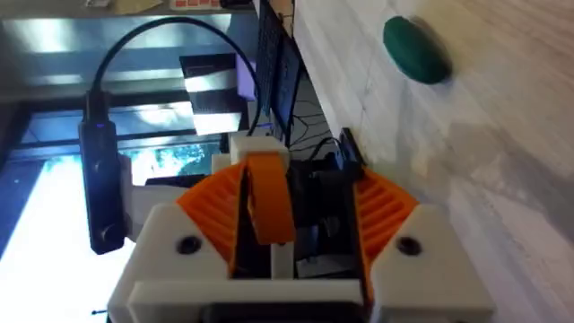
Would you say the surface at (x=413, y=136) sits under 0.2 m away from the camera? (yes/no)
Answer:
No
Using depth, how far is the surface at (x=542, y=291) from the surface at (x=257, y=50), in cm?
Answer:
108.0 cm
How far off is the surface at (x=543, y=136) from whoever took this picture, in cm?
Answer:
18.6 cm
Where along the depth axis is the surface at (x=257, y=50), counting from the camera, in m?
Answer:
1.142 m
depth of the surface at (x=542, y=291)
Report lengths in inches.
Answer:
7.7 in
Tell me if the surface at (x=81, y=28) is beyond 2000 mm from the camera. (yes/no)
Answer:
Yes
